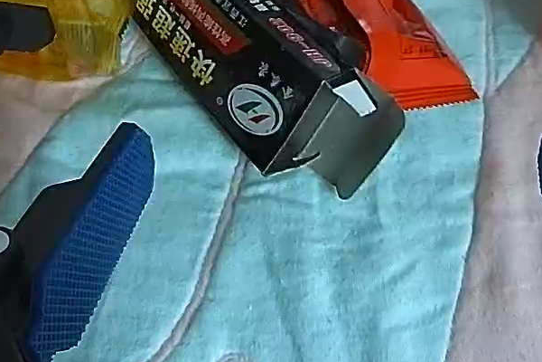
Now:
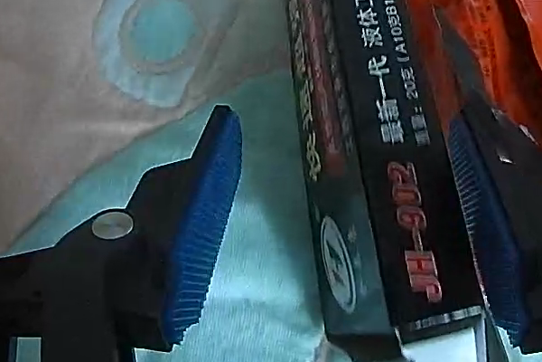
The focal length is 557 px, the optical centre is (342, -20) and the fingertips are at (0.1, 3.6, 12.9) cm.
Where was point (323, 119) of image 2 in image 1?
[210, 30]
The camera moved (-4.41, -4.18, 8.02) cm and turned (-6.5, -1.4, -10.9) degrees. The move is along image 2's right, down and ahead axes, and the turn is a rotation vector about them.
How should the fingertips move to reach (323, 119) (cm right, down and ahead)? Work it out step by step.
Same point in image 1: (210, 30)
Lens distortion: small
With the camera's turn undone = (210, 30) rotated by (6.5, 1.4, 10.9) degrees = (223, -57)
Parallax in y = -57 − 119 = -176 px
Pixels from centre = -57 − (-20) = -37 px
Depth = (focal length × move down − pixels from centre × move ahead) ÷ parallax = (557 × (-4.18) − (-37) × 8.02) ÷ (-176) = (-2328.26 − (-296.74)) ÷ (-176) = -2031.52 ÷ (-176) = 11.5 cm
Right of the camera = (x − centre x) × depth ÷ focal length = (323 − 342) × 11.5 ÷ 557 = -0.4 cm
Down from the camera = (y − centre y) × depth ÷ focal length = (119 − (-20)) × 11.5 ÷ 557 = 2.9 cm
Offset = (right, down, depth) − fingertips = (-0.4, 2.9, 11.5) − (0.1, 3.6, 12.9) = (-0.5, -0.7, -1.4) cm
If I closed now, would that point be between the fingertips? maybe
